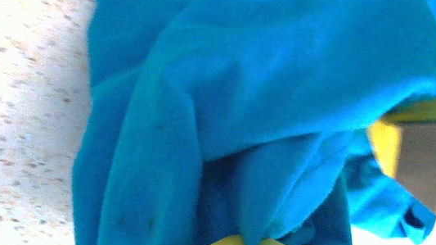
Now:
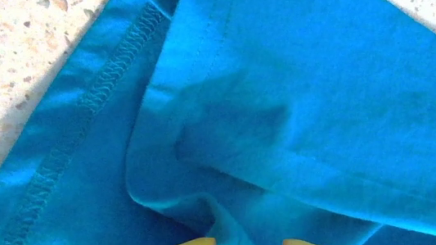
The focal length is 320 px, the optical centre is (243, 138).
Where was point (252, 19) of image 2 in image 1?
out of view
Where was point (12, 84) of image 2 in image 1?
out of view
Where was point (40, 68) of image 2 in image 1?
out of view
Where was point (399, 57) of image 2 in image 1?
out of view
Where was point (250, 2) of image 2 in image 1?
out of view
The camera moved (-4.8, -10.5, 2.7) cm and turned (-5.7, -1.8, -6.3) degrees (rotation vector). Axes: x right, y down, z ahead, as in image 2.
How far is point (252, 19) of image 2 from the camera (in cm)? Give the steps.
Match in image 1: out of view, so can't triangulate
Estimated depth ≈ 13.1 cm
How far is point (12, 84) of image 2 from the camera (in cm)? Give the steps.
Match in image 1: out of view, so can't triangulate
Estimated depth ≈ 11.2 cm
